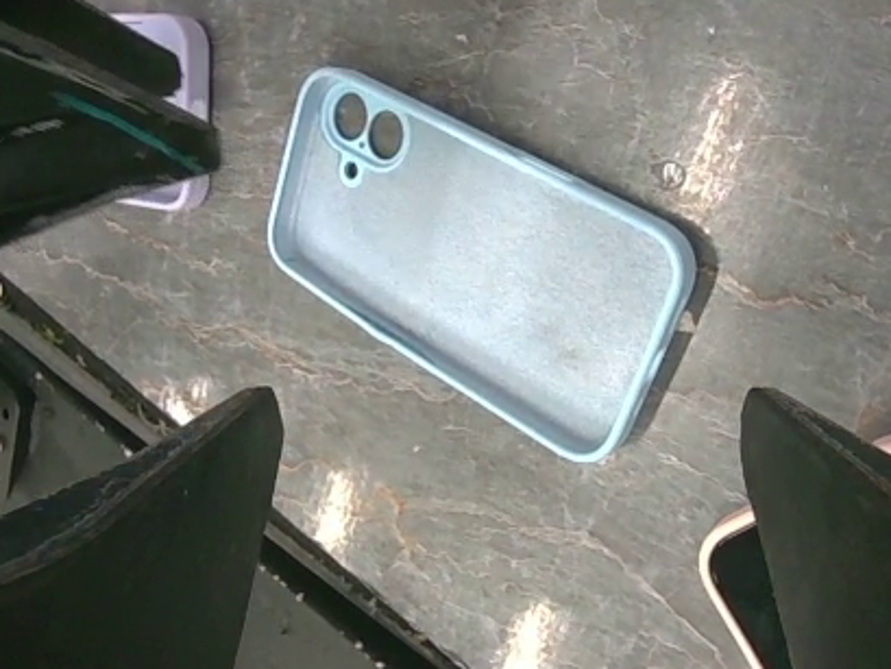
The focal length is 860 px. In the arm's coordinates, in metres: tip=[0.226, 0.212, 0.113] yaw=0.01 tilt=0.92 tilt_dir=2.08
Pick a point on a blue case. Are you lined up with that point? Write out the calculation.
Blue case: at (508, 275)
Where the gripper would land if lowered straight down: (711, 336)
Gap right in the picture ≈ -0.064 m
Gap up in the picture ≈ 0.016 m
Picture right, in the arm's axes = (cos(yaw), sin(yaw)) = (cos(0.01), sin(0.01)) = (1.000, 0.010)
Picture up, in the arm's axes = (-sin(yaw), cos(yaw)) = (-0.010, 1.000)
Move = gap right * picture right + gap up * picture up = -0.064 * (1.000, 0.010) + 0.016 * (-0.010, 1.000) = (-0.064, 0.015) m
Goal = tip + move = (0.226, 0.212) + (-0.064, 0.015) = (0.162, 0.227) m
Length of the move = sqrt((-0.064)^2 + 0.015^2) = 0.066 m
Lined up (within 0.02 m)? 0.066 >= 0.02, so no
